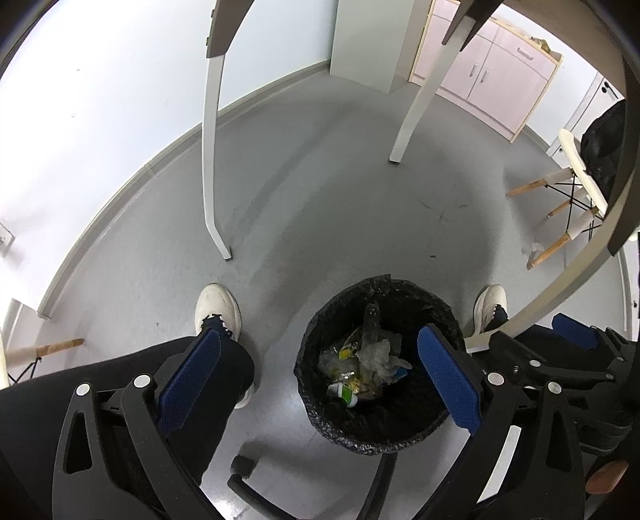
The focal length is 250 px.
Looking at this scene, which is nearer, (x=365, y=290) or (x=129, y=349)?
(x=365, y=290)

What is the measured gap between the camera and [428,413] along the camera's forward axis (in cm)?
30.9

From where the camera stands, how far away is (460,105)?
3.737ft

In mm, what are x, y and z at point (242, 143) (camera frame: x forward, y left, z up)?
(828, 285, 459)

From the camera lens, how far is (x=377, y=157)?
835 mm

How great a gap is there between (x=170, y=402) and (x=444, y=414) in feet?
1.21

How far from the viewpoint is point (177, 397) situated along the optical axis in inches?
2.73

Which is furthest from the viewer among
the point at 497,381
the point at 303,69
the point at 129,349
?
the point at 303,69

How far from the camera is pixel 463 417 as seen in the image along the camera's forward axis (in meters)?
0.06

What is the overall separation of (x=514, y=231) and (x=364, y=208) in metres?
0.66

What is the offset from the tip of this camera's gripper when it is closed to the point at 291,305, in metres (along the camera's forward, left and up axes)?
(0.465, 0.064, -0.069)

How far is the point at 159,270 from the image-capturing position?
1.985 feet

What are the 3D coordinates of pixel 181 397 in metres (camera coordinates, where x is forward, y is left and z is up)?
(0.072, 0.051, -0.050)

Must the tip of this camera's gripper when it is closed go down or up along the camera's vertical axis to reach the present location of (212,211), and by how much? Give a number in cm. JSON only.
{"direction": "up", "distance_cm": 13.7}

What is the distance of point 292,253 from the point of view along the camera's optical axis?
0.65m

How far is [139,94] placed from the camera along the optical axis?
0.48 m

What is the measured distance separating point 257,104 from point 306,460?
1331 mm

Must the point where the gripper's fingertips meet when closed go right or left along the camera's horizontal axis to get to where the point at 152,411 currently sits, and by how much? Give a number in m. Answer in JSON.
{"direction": "left", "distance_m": 0.054}

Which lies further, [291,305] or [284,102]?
[284,102]

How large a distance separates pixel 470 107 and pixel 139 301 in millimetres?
1924

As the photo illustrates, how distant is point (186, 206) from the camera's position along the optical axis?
69.8 cm

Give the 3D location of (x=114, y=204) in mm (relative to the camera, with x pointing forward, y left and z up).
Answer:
(639, 726, 211)

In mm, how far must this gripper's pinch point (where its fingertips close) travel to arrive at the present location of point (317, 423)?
225

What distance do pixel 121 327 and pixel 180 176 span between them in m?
0.55

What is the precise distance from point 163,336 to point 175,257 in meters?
0.23

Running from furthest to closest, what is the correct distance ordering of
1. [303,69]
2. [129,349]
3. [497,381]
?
[303,69], [129,349], [497,381]

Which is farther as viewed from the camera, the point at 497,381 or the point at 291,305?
the point at 291,305
